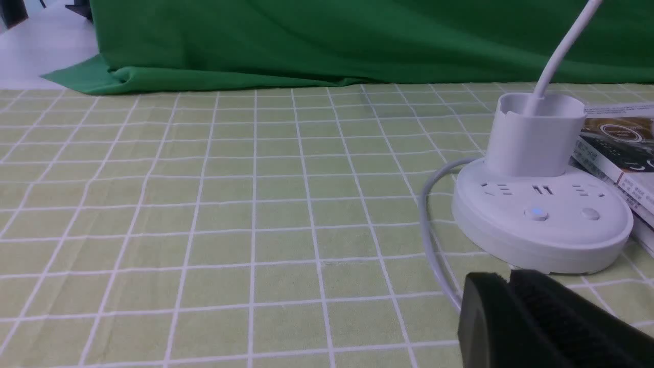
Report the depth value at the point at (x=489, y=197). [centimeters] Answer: 36.3 cm
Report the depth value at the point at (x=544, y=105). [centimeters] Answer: 38.5 cm
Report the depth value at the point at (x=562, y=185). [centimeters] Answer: 38.0 cm
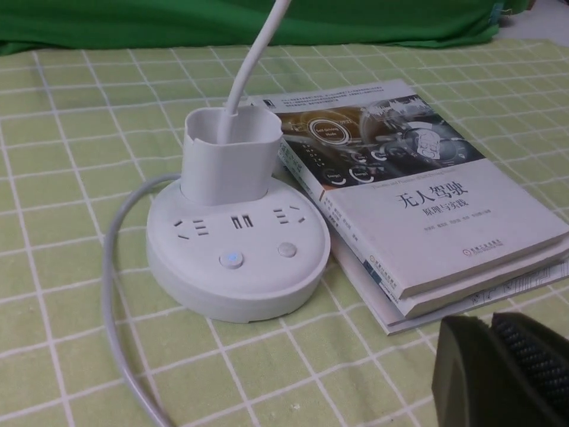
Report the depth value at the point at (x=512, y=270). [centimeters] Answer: 42.5 cm
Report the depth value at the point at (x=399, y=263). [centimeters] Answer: 37.9 cm
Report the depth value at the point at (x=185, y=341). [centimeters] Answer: 33.9 cm
